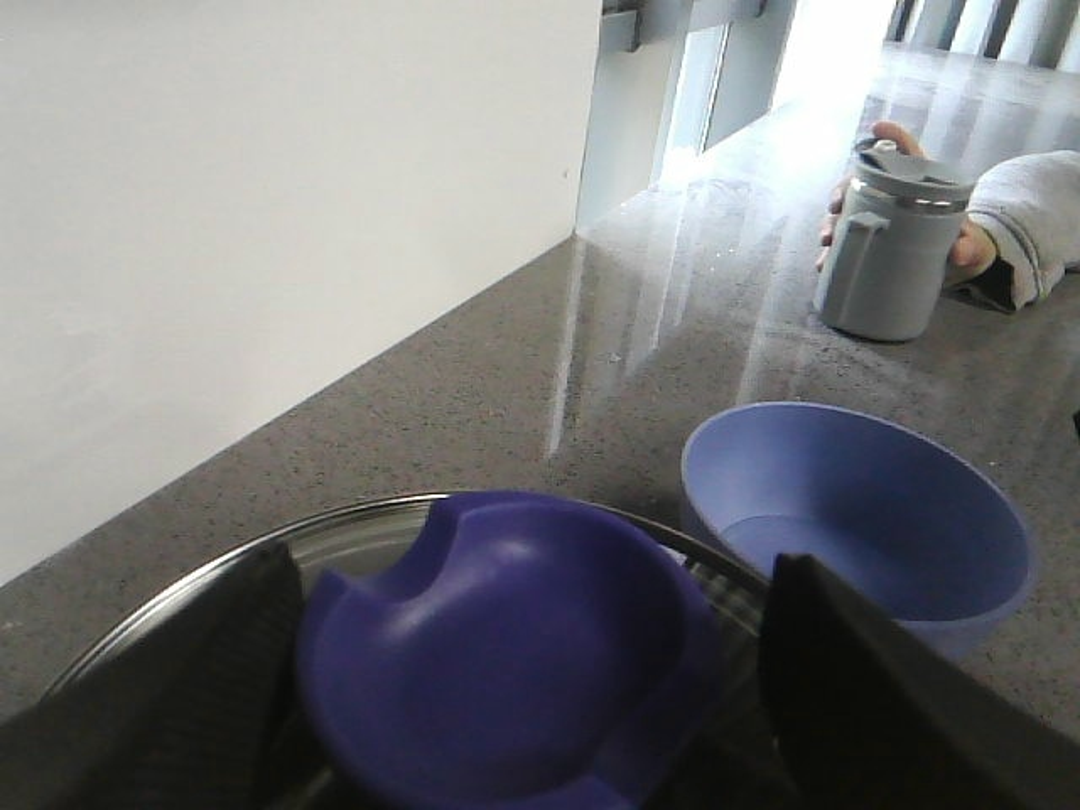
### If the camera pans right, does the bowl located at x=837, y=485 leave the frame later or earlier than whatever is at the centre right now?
later

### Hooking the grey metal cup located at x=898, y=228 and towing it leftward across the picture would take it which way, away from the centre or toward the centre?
toward the centre

